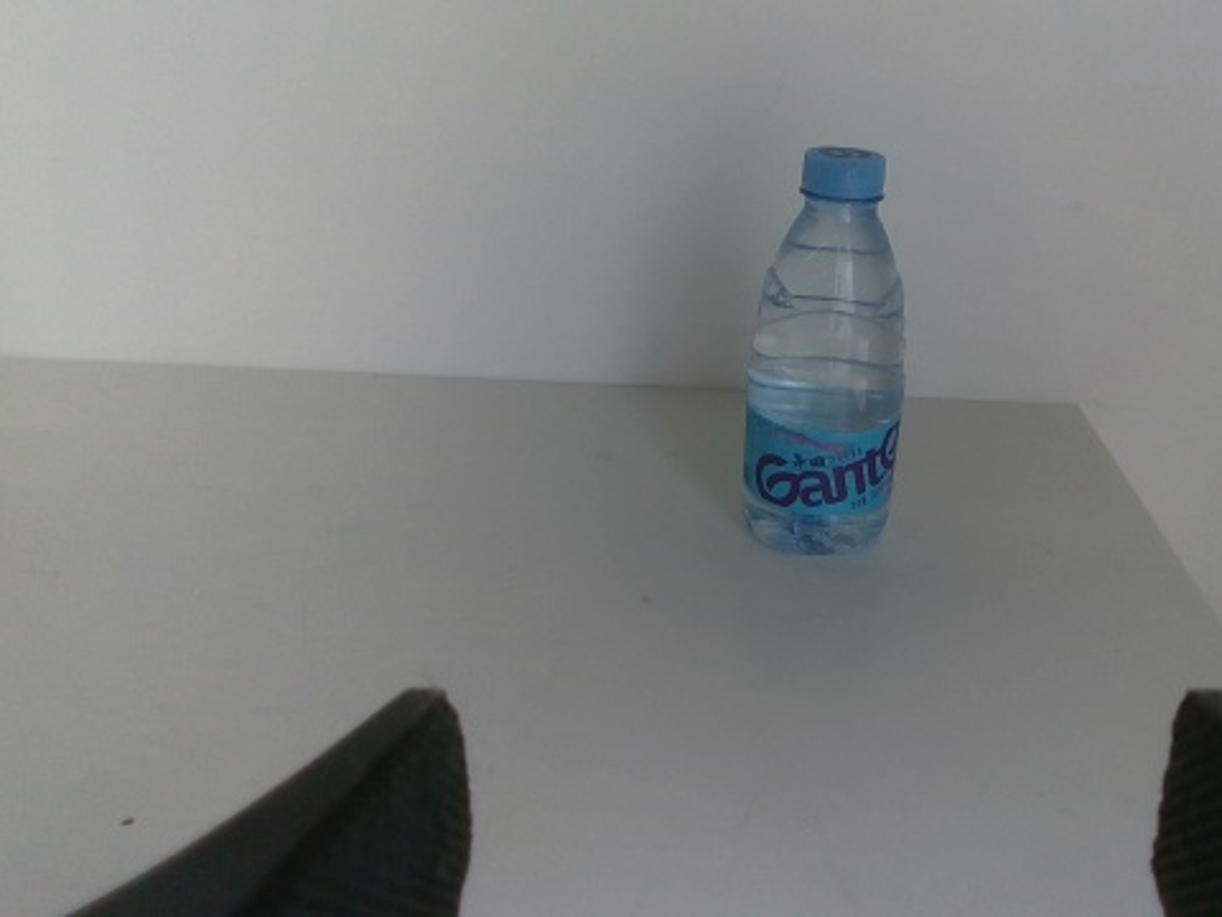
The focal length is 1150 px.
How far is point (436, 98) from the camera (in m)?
0.583
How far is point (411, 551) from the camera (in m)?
0.486
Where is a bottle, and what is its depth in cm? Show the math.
Position in the image: (826, 357)
Opposite edges: (815, 554), (840, 148)
Size in the image = sqrt((840 - 815)^2 + (554 - 148)^2) = 407 px
True size ≈ 17.0 cm
Depth = focal length * true size / size in the image = 1150 * 17.0 / 407 = 48.0 cm
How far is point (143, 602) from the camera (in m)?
0.438
